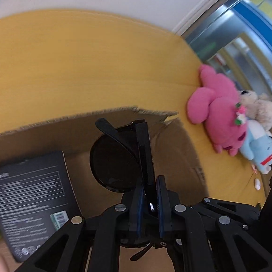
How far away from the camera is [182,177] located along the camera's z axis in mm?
199

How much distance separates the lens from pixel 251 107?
0.392m

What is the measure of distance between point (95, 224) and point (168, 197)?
4.9cm

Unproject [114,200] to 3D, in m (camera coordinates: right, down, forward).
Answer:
(-0.031, 0.087, 0.180)

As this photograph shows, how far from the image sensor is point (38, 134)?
11.2 cm

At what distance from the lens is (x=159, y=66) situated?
379 mm

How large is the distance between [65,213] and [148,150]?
0.098 meters

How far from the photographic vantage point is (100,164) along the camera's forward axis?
12.1 centimetres

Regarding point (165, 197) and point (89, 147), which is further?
point (89, 147)

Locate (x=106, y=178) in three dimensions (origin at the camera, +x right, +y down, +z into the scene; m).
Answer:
(-0.027, 0.037, 0.121)

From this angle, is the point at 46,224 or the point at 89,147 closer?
the point at 46,224

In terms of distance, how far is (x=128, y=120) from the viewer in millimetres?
166

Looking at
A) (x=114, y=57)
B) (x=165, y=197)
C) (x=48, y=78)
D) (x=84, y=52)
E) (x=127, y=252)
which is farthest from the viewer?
(x=114, y=57)

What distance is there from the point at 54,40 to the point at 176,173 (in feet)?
1.254

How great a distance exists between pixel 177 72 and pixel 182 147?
0.316 m

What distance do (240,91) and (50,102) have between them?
64.7 cm

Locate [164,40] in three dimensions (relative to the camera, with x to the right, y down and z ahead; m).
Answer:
(0.108, -0.400, 0.497)

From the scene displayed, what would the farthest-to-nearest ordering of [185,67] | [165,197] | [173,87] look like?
[185,67] → [173,87] → [165,197]

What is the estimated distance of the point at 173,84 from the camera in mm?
376

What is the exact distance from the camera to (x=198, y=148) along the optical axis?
31.8 cm

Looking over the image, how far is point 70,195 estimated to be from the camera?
0.119 meters

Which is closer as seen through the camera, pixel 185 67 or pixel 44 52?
pixel 44 52

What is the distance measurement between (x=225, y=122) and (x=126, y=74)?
253mm
